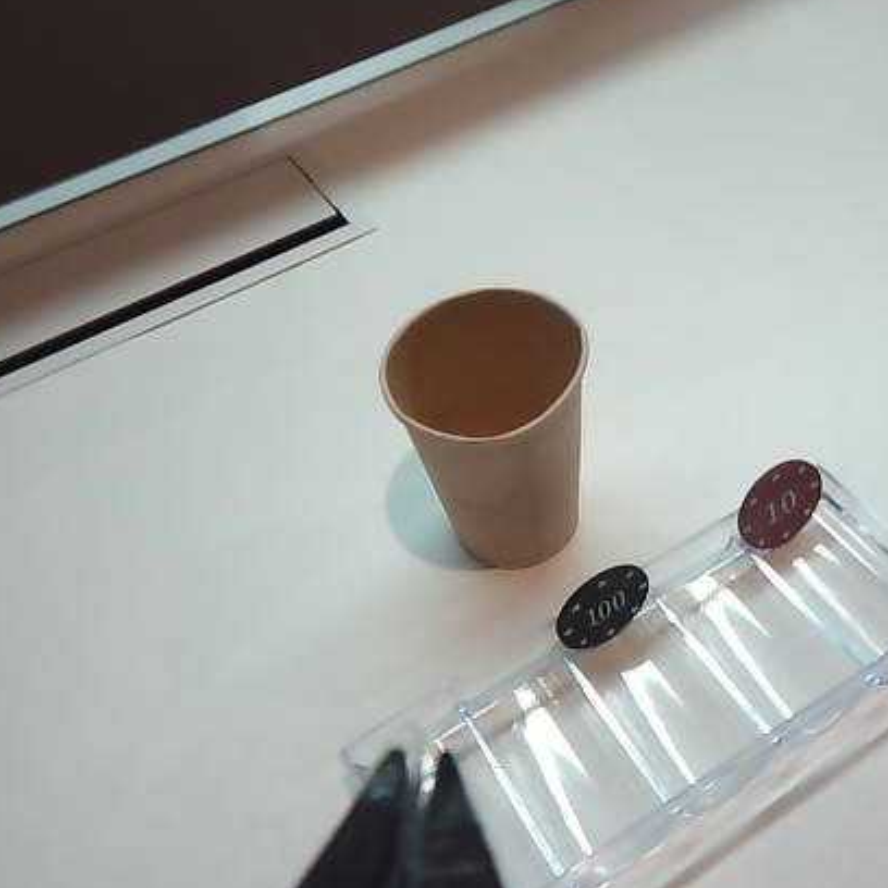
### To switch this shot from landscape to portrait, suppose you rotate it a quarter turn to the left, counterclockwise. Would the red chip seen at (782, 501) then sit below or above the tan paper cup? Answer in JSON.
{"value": "above"}

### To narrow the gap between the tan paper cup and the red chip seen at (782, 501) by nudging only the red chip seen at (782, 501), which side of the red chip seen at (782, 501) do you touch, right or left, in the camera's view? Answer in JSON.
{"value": "right"}

